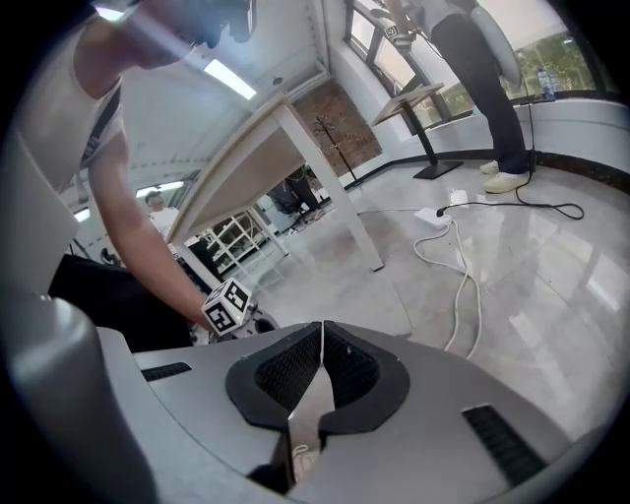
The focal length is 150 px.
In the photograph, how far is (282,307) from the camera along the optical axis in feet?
2.687

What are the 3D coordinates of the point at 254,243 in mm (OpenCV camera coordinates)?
(-1612, -187, 3436)

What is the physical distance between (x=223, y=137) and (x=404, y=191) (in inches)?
151.13

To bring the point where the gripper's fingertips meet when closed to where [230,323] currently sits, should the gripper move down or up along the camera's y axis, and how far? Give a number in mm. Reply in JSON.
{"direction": "down", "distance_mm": 80}

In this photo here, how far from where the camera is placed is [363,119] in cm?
253.6

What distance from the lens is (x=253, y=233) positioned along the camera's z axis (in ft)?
12.431

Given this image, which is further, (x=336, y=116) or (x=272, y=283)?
(x=336, y=116)

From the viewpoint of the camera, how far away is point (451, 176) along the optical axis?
86.0cm

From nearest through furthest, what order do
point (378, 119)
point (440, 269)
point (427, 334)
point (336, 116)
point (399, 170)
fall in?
point (427, 334)
point (440, 269)
point (378, 119)
point (399, 170)
point (336, 116)

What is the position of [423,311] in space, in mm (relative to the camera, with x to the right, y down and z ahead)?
(294, 172, 360)

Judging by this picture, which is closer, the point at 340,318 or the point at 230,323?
the point at 230,323

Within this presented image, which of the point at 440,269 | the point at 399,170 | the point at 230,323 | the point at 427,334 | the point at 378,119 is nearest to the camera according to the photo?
the point at 230,323

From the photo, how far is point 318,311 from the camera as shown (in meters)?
0.622

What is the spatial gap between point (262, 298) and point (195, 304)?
90.4 cm

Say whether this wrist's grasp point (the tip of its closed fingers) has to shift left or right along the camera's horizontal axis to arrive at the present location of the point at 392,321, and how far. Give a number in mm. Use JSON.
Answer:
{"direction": "right", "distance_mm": 221}

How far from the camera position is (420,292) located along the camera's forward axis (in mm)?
411

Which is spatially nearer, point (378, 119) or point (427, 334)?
point (427, 334)

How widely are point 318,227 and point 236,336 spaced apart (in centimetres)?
165.2

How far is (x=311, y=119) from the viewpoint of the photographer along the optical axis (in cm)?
264.0

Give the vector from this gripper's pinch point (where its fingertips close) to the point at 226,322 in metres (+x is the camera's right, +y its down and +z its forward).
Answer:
(-0.167, 0.079, 0.127)

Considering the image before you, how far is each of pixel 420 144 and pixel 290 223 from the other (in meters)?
2.719

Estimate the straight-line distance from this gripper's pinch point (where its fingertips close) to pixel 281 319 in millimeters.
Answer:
722

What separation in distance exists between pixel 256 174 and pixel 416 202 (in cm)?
100.2

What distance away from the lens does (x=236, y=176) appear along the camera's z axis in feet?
1.768

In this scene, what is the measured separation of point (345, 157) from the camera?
2978mm

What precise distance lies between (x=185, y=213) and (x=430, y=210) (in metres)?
1.196

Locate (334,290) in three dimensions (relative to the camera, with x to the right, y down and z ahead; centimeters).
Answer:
(6.3, 18.5, 68.1)
